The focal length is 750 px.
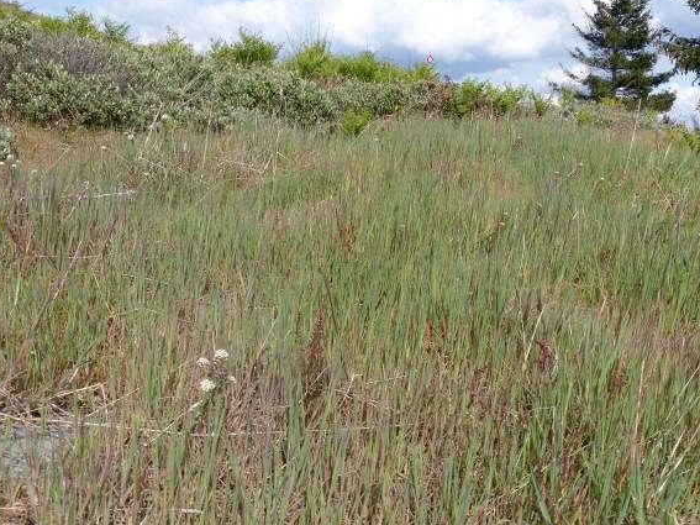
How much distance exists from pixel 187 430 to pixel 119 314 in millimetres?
883

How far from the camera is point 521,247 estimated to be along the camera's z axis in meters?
3.17

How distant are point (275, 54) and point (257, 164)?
11.7 metres

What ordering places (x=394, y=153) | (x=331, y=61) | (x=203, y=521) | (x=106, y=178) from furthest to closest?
(x=331, y=61) → (x=394, y=153) → (x=106, y=178) → (x=203, y=521)

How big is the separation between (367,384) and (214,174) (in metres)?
2.74

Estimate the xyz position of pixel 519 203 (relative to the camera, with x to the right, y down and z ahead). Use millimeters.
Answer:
(900, -315, 3953)

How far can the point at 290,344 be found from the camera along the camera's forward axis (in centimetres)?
221

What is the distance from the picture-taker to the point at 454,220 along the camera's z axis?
361 centimetres

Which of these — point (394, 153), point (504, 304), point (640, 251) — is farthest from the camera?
point (394, 153)

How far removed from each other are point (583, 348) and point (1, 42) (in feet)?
27.7

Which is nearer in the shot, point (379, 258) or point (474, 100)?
point (379, 258)

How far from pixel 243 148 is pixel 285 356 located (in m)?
3.10

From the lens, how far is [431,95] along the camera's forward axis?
11.0 metres

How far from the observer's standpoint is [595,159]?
17.2ft

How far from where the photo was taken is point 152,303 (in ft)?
8.27

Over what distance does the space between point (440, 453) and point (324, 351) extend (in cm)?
52

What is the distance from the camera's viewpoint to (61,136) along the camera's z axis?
24.2ft

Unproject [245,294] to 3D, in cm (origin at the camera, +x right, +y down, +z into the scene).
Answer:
(-36, 11, 257)

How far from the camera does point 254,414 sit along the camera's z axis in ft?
6.45

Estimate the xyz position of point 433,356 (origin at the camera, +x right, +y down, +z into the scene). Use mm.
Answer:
(267, 299, 2375)

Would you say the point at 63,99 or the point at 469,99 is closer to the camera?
the point at 63,99

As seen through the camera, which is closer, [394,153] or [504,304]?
[504,304]

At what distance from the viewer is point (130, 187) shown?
14.4 feet
